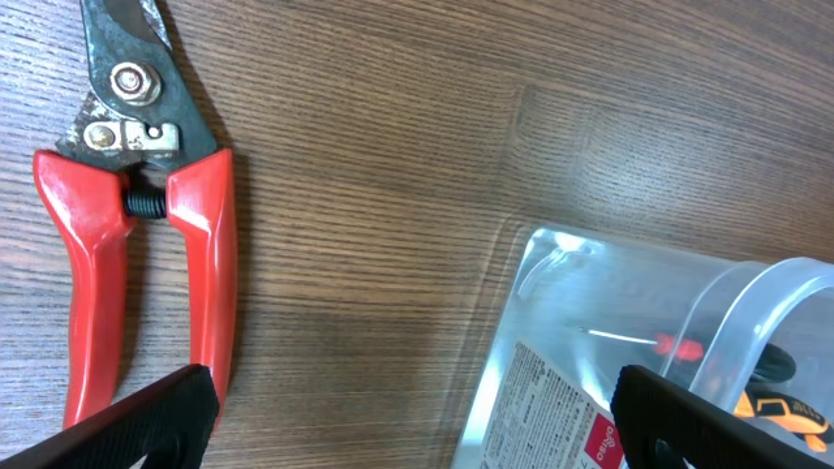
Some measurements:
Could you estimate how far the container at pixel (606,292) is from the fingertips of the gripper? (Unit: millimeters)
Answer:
137 mm
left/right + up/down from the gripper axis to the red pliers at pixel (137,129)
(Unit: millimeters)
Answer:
left 79 mm, up 47 mm
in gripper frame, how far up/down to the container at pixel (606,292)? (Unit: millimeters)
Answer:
down 39 mm
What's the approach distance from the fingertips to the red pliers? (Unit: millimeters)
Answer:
49 mm
